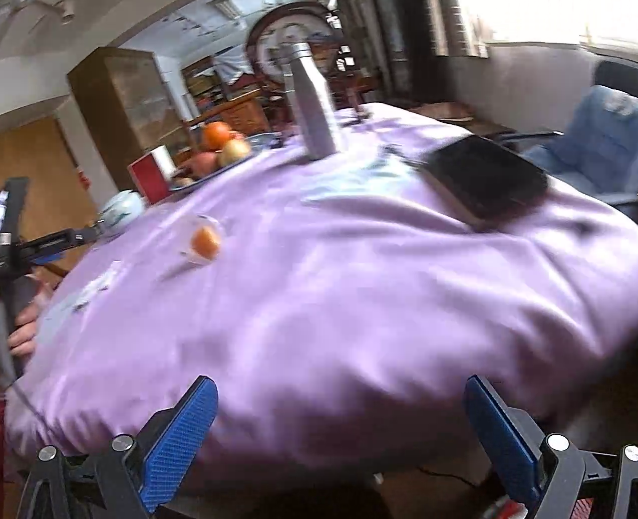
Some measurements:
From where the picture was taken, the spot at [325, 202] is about 34.4 centimeters away.
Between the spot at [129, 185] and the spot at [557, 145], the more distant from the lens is the spot at [129, 185].
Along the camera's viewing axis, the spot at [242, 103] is 130.1 centimeters out.
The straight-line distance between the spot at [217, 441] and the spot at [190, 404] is 7.8 centimeters.
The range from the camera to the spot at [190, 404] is 8.7 centimeters.
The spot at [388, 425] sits 13.6 centimeters from the camera.
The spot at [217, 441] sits 14.2 centimeters from the camera.
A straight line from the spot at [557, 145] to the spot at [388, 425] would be 107.5 centimeters long.
